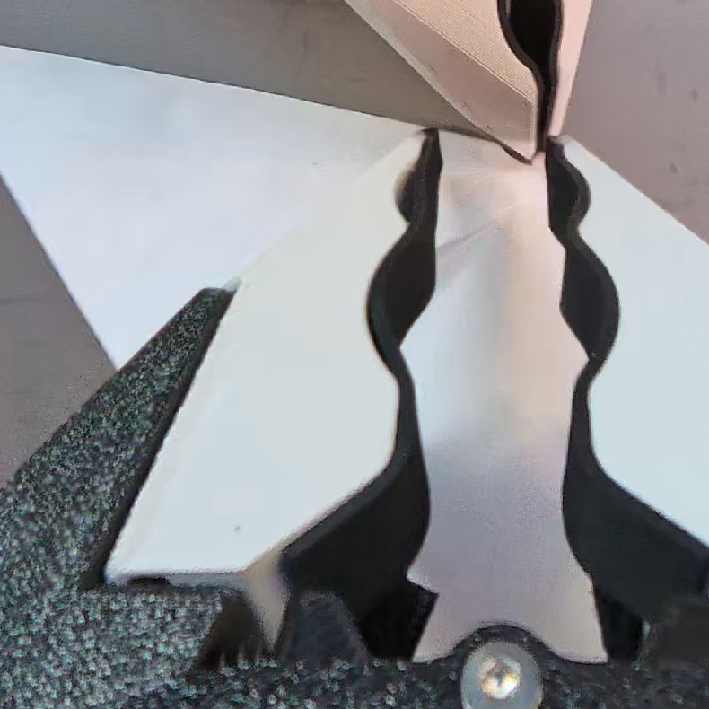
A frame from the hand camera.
How far off is the point at (523, 246) from whoever took this picture? Reply in plain English.
The point at (523, 246) sits 161 mm from the camera.
The point at (310, 573) — depth? Reply in plain English.
The range from the camera to the point at (310, 573) is 72 mm.
Estimate how far from the lens the point at (86, 283) is. Reply in plain English.
In camera coordinates, the point at (86, 283) has a depth of 177 mm.
Is the point at (646, 311) less than 200 mm out from the lens?
Yep.
